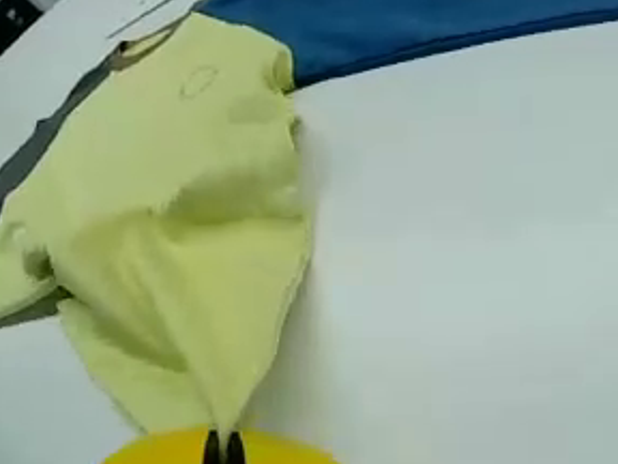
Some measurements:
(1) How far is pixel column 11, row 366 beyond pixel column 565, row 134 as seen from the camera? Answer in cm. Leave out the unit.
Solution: 9.4
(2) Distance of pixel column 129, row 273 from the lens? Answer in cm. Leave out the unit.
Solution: 17.7
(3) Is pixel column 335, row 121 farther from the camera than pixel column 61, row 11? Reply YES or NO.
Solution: NO
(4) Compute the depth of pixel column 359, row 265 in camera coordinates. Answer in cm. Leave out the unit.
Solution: 17.4
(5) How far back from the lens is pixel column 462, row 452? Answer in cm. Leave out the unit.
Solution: 12.1
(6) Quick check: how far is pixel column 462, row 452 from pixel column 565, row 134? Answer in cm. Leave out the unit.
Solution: 12.0
